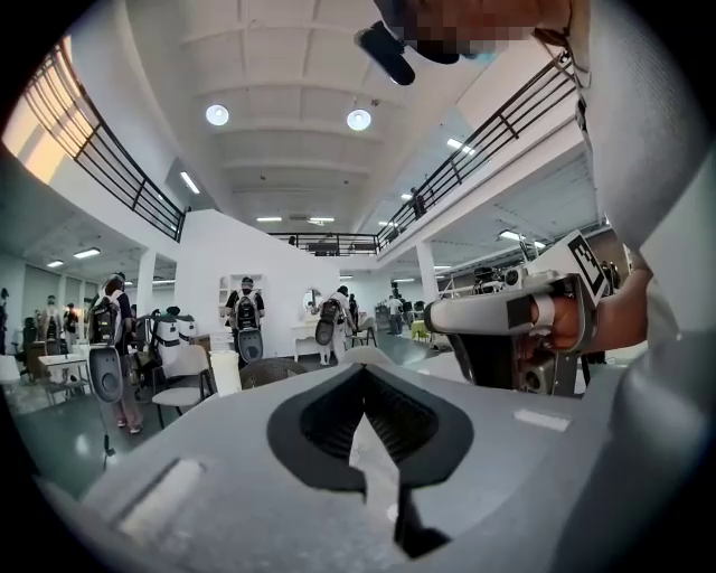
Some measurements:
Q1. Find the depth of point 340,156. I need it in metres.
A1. 5.02

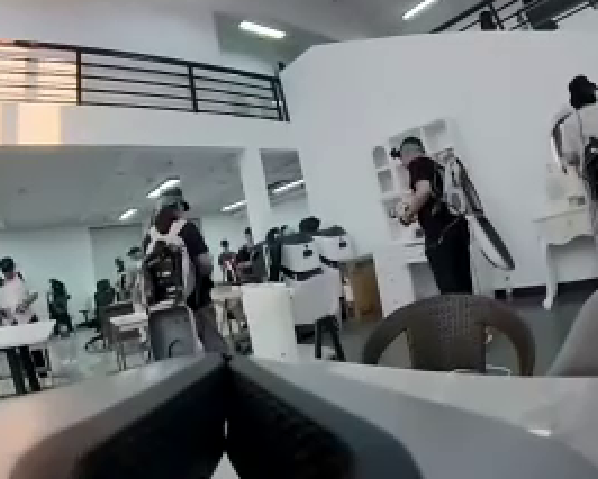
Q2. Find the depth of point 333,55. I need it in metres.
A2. 4.05

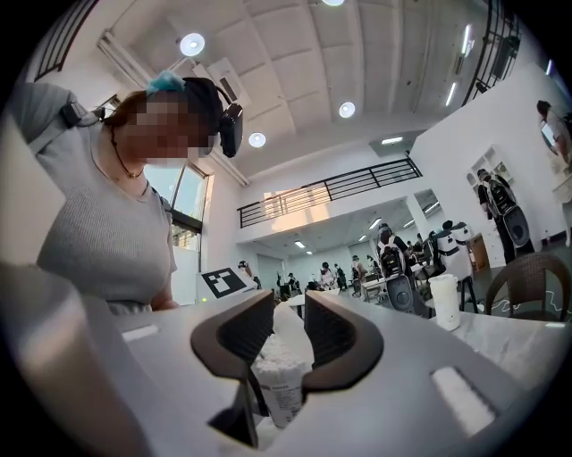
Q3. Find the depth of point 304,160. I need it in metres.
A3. 4.50

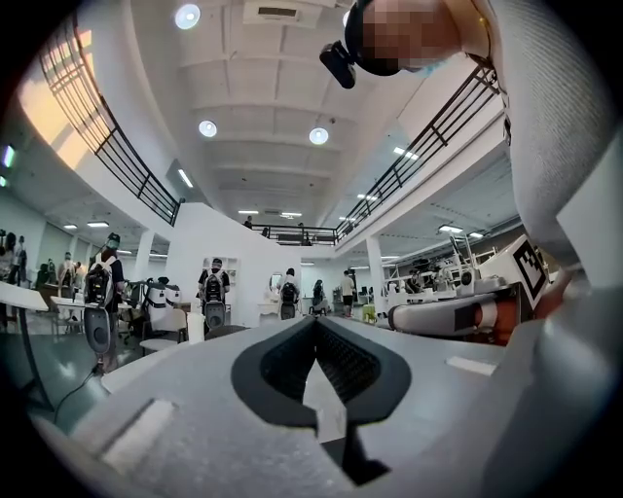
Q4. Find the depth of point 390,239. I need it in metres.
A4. 4.66

